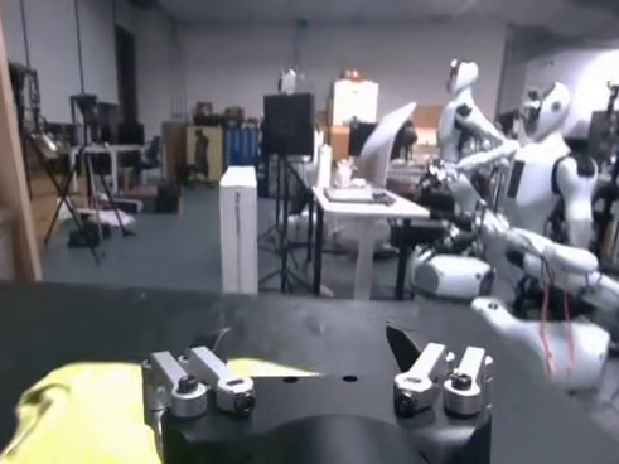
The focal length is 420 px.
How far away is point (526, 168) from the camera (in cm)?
175.4

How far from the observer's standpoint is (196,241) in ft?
12.865

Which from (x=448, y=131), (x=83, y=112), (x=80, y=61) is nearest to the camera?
(x=448, y=131)

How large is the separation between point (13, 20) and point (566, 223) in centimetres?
631.6

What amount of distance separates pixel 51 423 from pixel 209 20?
7536 mm

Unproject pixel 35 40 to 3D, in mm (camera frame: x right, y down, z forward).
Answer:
(-3637, -2535, 5323)

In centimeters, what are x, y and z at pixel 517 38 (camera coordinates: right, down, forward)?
(349.7, -326.0, 715.3)

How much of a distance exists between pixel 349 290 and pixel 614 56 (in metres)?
7.435

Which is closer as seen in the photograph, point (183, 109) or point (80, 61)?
point (80, 61)

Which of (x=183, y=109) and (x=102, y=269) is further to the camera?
(x=183, y=109)

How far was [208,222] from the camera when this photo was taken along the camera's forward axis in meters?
4.730

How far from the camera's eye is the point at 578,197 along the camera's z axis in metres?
1.575

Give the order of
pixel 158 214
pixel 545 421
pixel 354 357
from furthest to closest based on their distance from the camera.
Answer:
pixel 158 214 > pixel 354 357 > pixel 545 421

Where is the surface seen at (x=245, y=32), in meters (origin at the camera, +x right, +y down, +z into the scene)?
(-1.076, -3.310, 6.852)

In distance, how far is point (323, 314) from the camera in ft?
1.955

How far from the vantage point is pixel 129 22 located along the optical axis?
6.757m

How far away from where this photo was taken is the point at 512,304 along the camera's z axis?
80.25 inches

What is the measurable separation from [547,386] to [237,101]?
7.293 meters

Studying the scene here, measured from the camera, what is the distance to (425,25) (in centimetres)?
700.0

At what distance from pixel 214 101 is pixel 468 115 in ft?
18.007

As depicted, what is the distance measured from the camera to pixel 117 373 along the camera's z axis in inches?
14.93

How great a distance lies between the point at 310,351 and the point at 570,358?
1.615 meters

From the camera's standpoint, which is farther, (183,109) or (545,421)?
(183,109)
